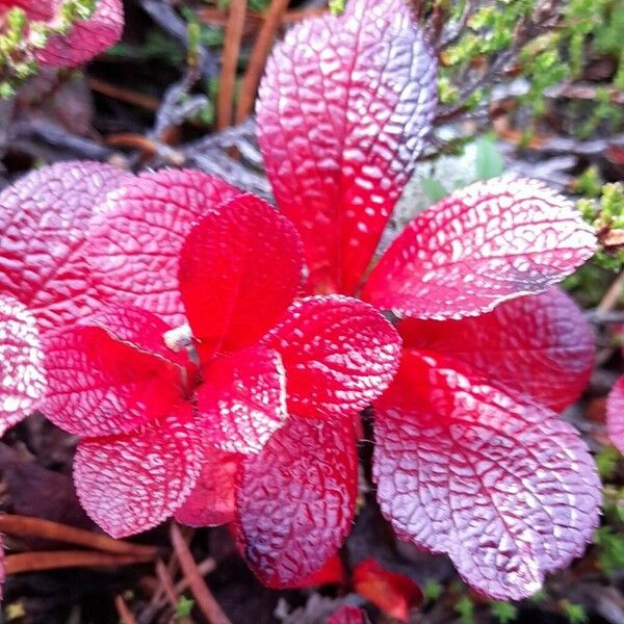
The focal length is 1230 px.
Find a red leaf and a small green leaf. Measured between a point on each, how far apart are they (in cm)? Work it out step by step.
Red leaf: at (482, 476), depth ~ 17.4 cm
Small green leaf: at (488, 159), depth ~ 21.4 cm
Offset in the image plane ~ 5.0 cm
Depth offset = 21.4 - 17.4 = 4.0 cm
Total distance = sqrt(offset in the image plane**2 + depth offset**2) = sqrt(5.0**2 + 4.0**2) = 6.4 cm
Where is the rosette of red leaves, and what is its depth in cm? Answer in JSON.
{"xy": [225, 374], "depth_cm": 17.1}
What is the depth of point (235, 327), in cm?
17.5
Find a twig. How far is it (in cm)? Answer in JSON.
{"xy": [68, 561], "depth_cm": 19.7}
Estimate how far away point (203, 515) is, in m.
0.176
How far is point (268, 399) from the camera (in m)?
0.162
